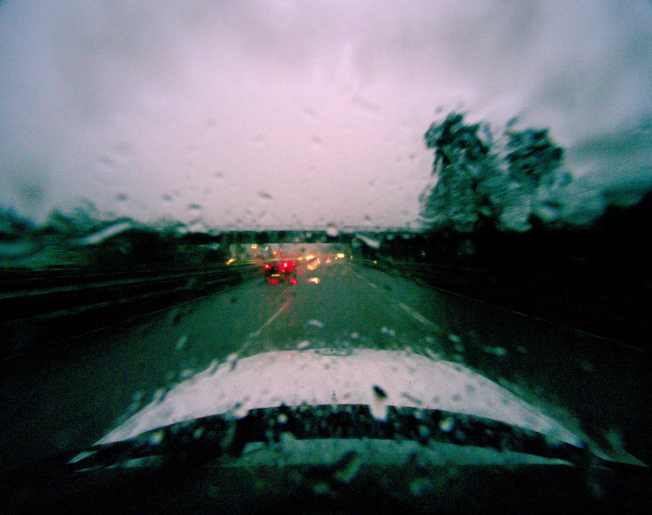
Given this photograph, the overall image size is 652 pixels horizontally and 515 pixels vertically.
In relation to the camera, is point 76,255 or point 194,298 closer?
point 194,298

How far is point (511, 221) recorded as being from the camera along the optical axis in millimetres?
20340

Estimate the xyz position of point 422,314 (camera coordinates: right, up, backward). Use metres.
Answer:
(2.40, -1.50, -6.36)

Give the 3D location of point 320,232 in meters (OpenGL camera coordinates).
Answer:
(-1.87, 4.43, -47.14)

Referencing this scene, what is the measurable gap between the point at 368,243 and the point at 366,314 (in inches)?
1789

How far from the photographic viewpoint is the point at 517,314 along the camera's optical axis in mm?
6975

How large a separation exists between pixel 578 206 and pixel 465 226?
29.9ft

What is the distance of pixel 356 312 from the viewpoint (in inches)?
263

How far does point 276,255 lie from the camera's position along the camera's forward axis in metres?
13.8

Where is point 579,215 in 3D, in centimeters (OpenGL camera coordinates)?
(1446, 232, -1416)

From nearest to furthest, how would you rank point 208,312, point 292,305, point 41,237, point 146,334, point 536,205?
point 146,334
point 208,312
point 292,305
point 536,205
point 41,237

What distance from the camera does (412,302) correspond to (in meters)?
8.22

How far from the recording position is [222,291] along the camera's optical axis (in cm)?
1175

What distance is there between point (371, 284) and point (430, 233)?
128 feet

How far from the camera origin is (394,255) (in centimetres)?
7371

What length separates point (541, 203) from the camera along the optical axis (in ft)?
112

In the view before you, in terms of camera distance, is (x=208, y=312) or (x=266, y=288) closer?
(x=208, y=312)

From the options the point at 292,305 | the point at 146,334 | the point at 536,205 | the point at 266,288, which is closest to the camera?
the point at 146,334

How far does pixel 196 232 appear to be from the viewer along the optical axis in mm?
43966

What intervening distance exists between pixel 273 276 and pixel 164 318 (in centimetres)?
756

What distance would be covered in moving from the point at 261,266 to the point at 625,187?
19.8 m

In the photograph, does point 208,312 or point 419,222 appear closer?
point 208,312

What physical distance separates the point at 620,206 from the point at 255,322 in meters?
19.5
